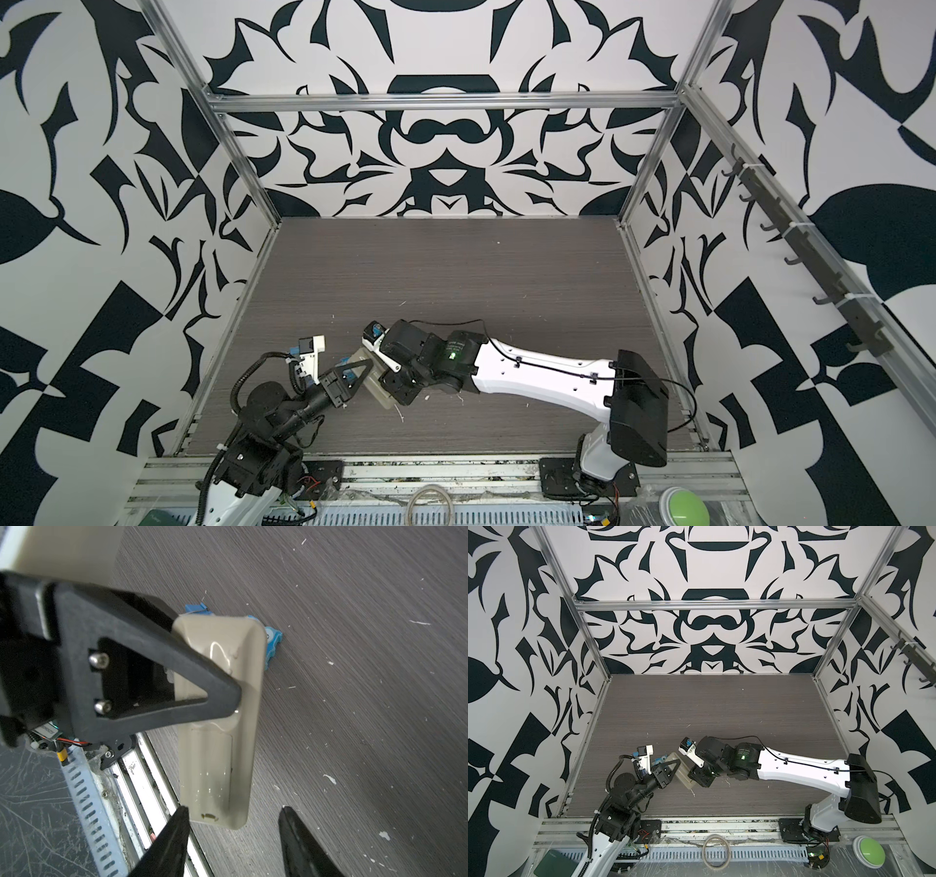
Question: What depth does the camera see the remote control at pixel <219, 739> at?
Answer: 0.106 meters

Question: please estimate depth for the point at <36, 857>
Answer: 0.270 meters

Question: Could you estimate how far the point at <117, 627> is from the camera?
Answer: 0.079 meters

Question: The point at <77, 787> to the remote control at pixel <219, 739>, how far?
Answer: 0.290 meters

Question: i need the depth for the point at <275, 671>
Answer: 0.264 meters

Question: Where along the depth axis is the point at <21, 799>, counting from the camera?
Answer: 0.289 meters

